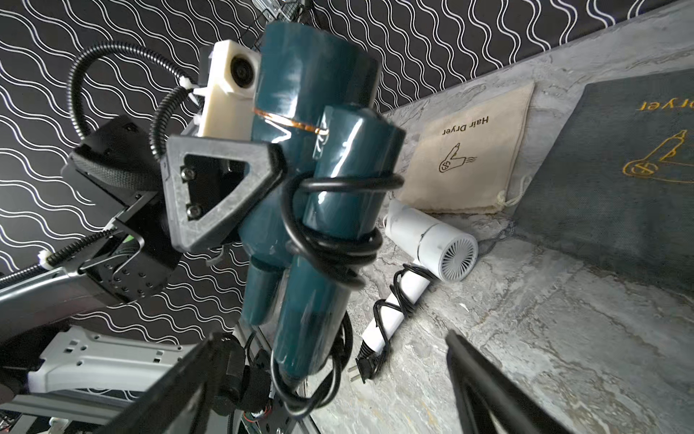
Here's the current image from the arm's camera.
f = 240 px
### How long is a straight line from the fingertips to the beige cloth pouch? Measure in meters. Digits only.
0.440

